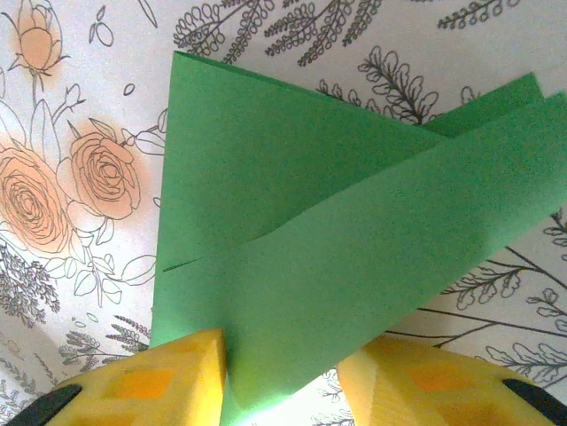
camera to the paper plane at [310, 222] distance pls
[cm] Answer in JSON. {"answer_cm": 7.4}
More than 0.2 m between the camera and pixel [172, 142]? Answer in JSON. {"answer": false}
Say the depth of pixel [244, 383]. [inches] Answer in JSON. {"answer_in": 3.6}
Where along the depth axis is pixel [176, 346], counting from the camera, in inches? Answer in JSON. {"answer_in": 3.1}
